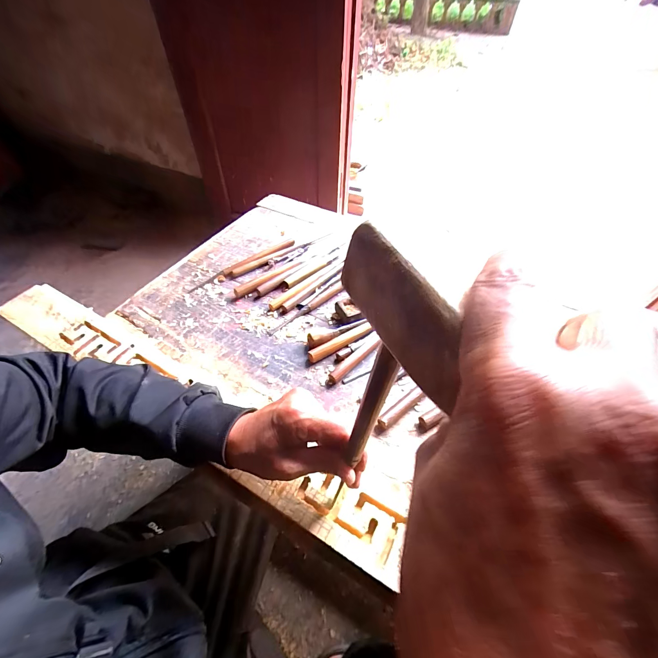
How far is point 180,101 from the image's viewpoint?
45.43 inches

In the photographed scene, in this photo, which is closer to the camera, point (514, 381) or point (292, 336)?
point (514, 381)

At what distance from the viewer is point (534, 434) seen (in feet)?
0.235

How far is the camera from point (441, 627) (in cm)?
7.3

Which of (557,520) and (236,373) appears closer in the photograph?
(557,520)

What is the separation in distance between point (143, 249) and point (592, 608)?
184.7 centimetres

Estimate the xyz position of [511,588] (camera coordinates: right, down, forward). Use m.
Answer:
(0.040, 0.057, 0.068)

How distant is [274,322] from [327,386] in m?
0.157

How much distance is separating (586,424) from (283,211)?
0.816 m

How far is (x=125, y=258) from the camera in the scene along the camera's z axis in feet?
5.031

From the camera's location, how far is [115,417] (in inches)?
12.52

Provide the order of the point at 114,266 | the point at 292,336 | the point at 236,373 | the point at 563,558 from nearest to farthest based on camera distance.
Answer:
1. the point at 563,558
2. the point at 236,373
3. the point at 292,336
4. the point at 114,266

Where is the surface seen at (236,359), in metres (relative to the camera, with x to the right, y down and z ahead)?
(-0.149, 0.049, 0.495)

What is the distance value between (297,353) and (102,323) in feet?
1.067

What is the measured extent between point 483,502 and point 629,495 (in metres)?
0.028

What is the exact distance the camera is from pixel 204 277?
626 mm

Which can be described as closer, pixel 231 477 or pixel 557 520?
pixel 557 520

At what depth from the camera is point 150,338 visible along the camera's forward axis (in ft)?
1.707

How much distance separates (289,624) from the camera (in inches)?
25.39

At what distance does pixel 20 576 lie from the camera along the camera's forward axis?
20.8 centimetres

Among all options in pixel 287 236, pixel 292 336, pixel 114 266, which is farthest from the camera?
pixel 114 266

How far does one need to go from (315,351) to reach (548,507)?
1.395 feet

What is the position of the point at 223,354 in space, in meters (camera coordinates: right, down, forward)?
(-0.170, 0.041, 0.500)
